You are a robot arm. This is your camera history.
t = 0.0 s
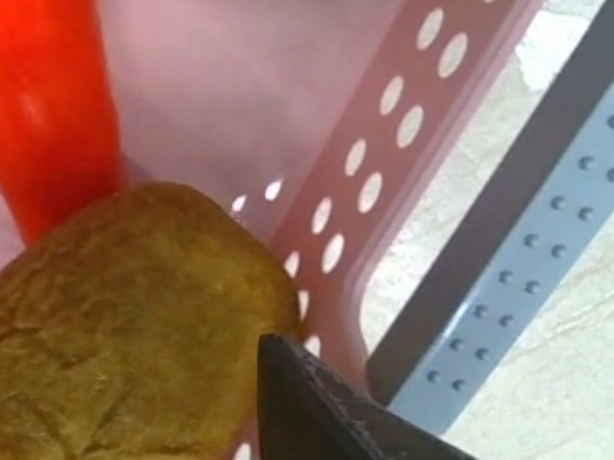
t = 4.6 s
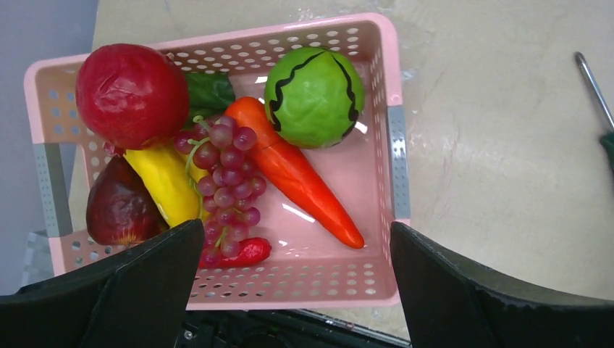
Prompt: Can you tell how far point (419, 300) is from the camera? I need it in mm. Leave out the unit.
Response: 108

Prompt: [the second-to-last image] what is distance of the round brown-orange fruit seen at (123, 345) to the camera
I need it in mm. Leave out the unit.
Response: 154

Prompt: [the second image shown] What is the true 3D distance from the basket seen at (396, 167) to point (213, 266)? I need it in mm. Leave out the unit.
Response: 208

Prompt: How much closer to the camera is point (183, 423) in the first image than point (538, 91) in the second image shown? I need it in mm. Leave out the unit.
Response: 119

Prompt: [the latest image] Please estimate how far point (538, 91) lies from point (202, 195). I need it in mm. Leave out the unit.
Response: 317

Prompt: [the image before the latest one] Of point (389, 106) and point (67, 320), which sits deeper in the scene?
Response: point (389, 106)

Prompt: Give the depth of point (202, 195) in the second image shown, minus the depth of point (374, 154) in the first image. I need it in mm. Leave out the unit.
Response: 100

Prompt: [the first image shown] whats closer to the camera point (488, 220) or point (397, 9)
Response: point (488, 220)

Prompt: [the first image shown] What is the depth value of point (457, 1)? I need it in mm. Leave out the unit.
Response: 171

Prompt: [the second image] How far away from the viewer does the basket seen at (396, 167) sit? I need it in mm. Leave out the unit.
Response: 220

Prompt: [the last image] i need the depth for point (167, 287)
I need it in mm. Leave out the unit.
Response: 110

